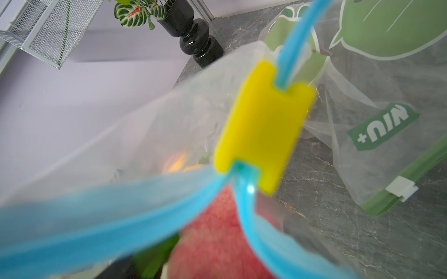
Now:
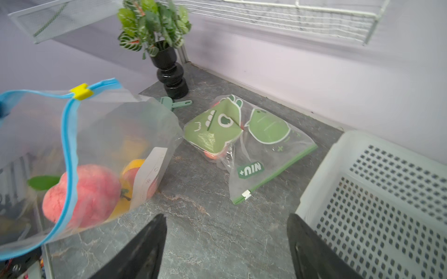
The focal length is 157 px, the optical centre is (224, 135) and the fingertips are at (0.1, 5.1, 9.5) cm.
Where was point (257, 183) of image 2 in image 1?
[420, 153]
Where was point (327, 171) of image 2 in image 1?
out of view
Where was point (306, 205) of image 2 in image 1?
out of view
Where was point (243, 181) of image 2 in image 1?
[371, 156]
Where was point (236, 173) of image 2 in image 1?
[348, 142]
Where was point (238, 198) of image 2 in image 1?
[375, 198]
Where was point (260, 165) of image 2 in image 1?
[404, 109]
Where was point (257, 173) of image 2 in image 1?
[403, 127]
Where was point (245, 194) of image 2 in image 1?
[398, 190]
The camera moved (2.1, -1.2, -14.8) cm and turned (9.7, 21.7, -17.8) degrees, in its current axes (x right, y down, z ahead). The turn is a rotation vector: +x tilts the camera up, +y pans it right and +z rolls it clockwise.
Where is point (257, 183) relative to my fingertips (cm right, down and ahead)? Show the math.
Same point in image 1: (420, 153)
Lens distortion: small
Without the rotation = (420, 153) rotated by (-9.7, -21.7, 17.8) degrees = (306, 209)
Disparity in x = 306 - 257 = 49 px
Pixels from centre = 306 - 224 = 82 px
Depth = (focal length · move right - pixels from centre · move ahead) / disparity = (157 · 2.1 - 82 · (-14.8)) / 49 = (329.7 - (-1213.6)) / 49 = 1543.3 / 49 = 31.5 cm
Right of the camera ≈ 6.7 cm
Down from the camera ≈ 8.9 cm
Offset = (right, down, depth) - fingertips = (6.7, 8.9, 31.5) - (0.1, 5.1, 9.5) = (6.6, 3.8, 22.0) cm
Between the fingers? no
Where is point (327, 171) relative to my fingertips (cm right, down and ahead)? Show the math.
Same point in image 1: out of view, so can't triangulate
Estimated depth ≈ 28.7 cm
Right of the camera ≈ 18.8 cm
Down from the camera ≈ 6.0 cm
Offset = (right, down, depth) - fingertips = (18.8, 6.0, 28.7) - (0.1, 5.1, 9.5) = (18.7, 0.9, 19.2) cm
Between the fingers? no
